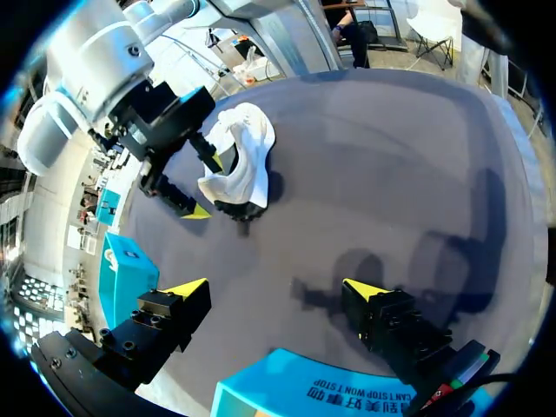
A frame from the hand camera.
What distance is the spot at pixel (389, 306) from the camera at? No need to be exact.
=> 6cm
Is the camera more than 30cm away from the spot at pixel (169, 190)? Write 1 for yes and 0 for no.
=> 0
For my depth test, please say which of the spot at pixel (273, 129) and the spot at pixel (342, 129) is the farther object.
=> the spot at pixel (273, 129)
